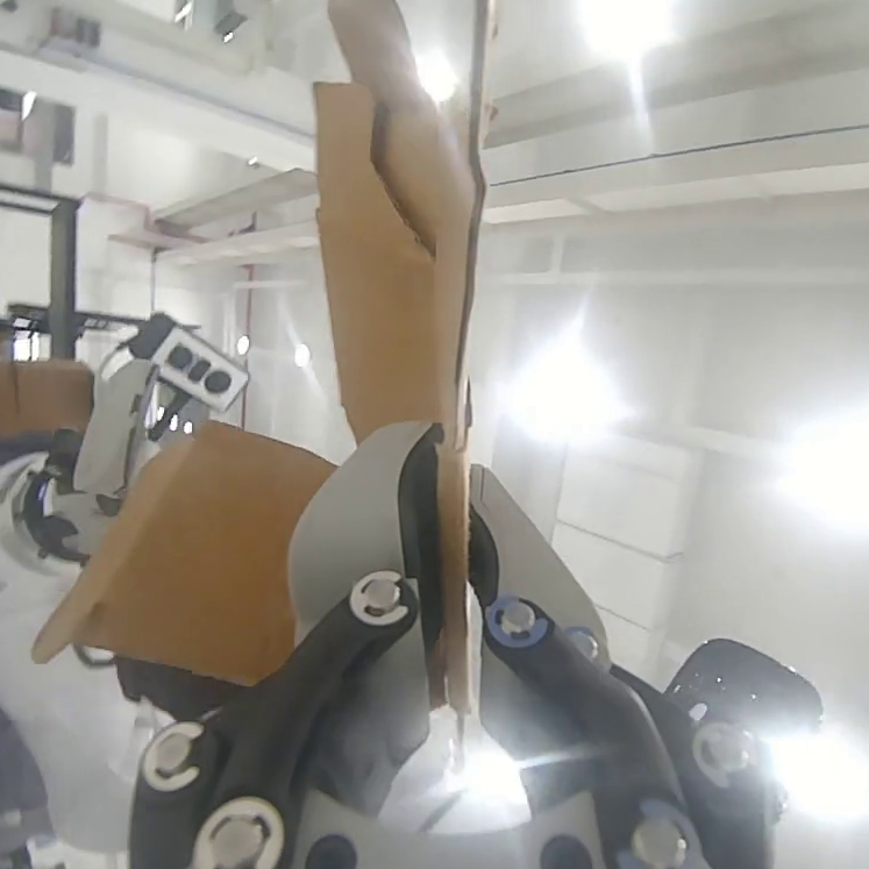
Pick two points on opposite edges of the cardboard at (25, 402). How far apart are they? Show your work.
Real size ≈ 8.6 cm
Edge pixels: (24, 362), (26, 431)
Size in pixels = sqrt((26 - 24)^2 + (431 - 362)^2) = 69 px
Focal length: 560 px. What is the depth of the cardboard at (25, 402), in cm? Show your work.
Distance = focal length * real size / size in pixels = 560 * 8.6 / 69 = 69.8 cm
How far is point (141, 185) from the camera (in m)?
6.515
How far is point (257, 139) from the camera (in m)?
5.554
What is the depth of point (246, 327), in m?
7.945
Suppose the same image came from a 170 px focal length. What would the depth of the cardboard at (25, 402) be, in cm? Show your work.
Distance = focal length * real size / size in pixels = 170 * 8.6 / 69 = 21.2 cm
